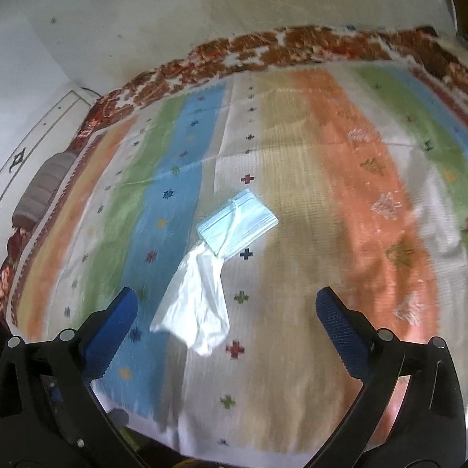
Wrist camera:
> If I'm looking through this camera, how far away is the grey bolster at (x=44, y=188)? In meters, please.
0.663 meters
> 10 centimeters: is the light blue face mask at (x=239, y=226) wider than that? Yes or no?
No
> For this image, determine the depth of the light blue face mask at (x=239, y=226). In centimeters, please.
28.2 centimeters
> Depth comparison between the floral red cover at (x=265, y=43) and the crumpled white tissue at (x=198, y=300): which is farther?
The floral red cover
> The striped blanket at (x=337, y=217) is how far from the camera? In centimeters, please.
25.0 centimeters
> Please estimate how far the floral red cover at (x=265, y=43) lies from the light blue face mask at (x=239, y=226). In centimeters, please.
82.8 centimeters
